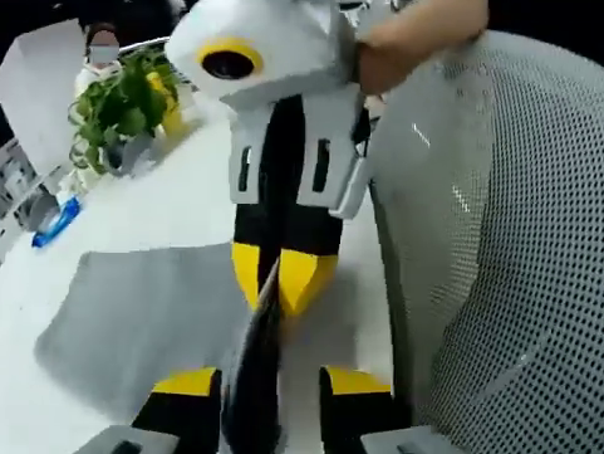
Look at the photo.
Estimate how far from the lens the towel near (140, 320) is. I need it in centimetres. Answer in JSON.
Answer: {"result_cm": 20.7}
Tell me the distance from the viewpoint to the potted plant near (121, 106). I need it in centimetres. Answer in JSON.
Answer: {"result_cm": 49.3}
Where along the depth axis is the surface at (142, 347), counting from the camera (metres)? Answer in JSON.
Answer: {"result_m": 0.183}
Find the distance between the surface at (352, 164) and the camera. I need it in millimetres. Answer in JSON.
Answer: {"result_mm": 119}
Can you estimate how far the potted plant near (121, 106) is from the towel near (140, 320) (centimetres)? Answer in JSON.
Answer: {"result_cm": 56.4}
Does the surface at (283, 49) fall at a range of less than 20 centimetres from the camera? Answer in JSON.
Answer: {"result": true}
